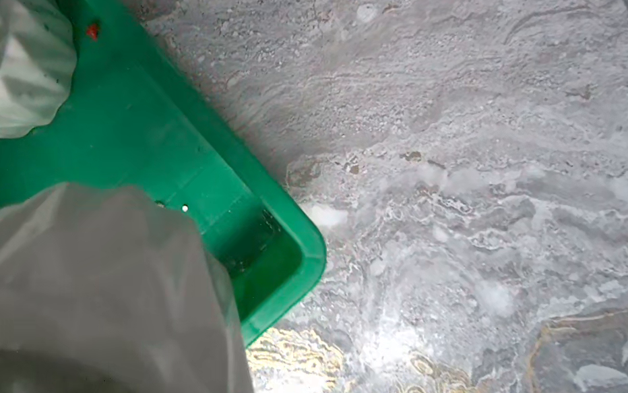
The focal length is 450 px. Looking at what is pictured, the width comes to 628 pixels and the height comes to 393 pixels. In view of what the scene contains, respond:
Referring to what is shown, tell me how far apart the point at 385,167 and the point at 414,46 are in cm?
6.7

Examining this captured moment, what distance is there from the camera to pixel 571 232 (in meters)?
0.29

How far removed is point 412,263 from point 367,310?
3.7 cm

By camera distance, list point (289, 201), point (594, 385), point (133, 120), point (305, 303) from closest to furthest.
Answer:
point (289, 201) → point (133, 120) → point (305, 303) → point (594, 385)

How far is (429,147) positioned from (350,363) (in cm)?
12.8

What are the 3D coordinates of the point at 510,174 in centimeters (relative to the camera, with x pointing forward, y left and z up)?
(28.7, -11.0, 1.3)

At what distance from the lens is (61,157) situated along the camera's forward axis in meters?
0.25

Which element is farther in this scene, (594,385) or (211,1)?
(594,385)

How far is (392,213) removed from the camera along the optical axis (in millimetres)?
279

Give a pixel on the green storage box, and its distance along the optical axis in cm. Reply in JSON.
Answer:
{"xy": [158, 130], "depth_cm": 25.6}

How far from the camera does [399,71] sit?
274 mm

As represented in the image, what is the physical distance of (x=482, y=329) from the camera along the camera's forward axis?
11.46 inches

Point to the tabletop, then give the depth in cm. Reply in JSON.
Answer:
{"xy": [479, 130], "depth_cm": 28.3}

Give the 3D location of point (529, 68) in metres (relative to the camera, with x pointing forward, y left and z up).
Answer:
(0.285, -0.120, 0.070)

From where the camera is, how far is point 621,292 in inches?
11.80

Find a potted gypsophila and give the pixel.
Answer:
(66,284)

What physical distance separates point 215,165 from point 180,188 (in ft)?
0.08

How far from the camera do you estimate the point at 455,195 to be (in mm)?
284

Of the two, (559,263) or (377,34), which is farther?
(559,263)

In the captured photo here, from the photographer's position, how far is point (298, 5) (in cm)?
26.2
